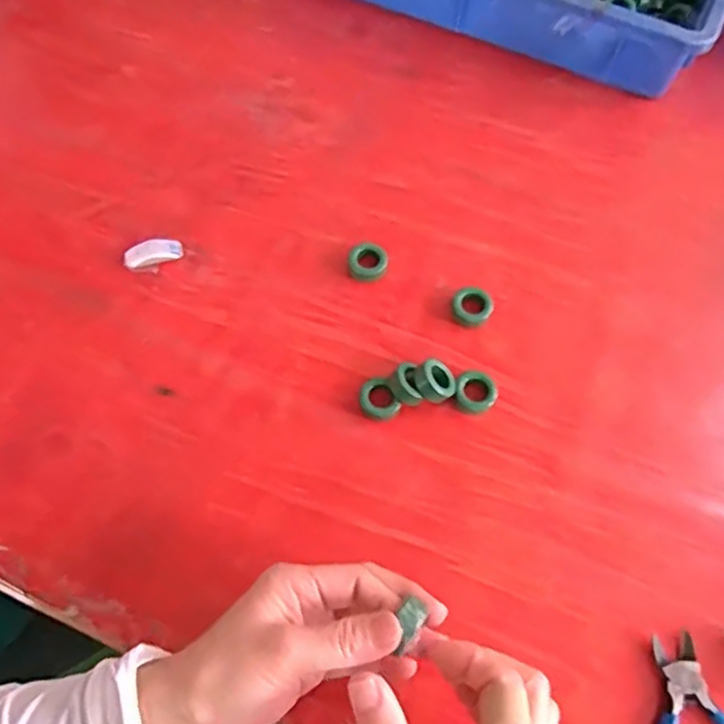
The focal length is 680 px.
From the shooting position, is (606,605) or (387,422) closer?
(606,605)

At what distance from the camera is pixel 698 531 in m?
0.46

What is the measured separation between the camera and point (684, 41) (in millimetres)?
559

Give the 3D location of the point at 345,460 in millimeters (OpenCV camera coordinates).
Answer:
(-12, 69, 475)

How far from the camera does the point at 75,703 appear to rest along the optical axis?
33.3cm

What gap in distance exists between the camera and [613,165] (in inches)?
23.04

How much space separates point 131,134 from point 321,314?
253 mm

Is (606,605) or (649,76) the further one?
(649,76)

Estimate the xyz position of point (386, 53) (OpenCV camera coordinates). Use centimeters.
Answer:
(2.3, -29.3, 64.3)

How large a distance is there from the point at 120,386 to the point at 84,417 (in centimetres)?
3.2

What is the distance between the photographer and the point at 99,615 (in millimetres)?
434

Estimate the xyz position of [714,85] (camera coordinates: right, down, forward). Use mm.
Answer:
(333, -261, 639)

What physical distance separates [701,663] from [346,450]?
0.26 meters

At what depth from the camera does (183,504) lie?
45.6cm

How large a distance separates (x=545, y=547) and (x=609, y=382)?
13.7 centimetres

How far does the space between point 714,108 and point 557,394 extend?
336mm

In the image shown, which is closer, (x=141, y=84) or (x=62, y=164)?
(x=62, y=164)

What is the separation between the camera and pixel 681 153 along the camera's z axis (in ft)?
1.94

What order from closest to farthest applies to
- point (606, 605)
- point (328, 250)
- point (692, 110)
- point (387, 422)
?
point (606, 605), point (387, 422), point (328, 250), point (692, 110)

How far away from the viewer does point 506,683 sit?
31.8 centimetres

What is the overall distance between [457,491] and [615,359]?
16.2 cm

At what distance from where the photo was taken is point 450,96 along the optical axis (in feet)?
2.04

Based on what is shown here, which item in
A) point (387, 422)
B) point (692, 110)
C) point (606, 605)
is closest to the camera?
point (606, 605)
